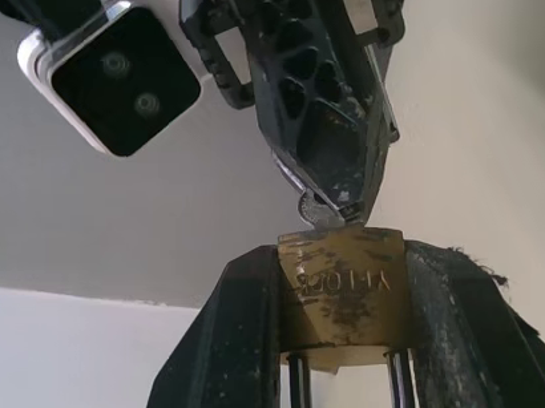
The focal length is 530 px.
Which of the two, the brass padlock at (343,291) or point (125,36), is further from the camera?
point (125,36)
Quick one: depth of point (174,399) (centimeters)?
6 cm
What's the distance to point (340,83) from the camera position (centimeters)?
11 cm
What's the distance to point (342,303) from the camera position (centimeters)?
9 cm
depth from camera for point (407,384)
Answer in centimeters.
9 cm
